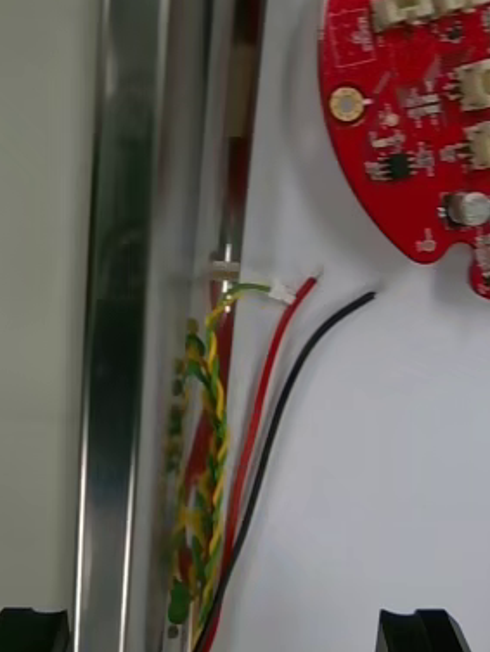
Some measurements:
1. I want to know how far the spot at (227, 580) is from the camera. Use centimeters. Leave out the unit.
16.5
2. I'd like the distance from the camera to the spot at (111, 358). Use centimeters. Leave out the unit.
12.2
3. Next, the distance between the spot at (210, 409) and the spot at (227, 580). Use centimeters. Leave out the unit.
4.4
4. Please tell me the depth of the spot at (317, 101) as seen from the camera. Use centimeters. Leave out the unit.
13.8
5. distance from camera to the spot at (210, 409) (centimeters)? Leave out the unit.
15.4
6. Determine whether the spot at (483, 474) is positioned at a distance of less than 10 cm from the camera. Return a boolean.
False
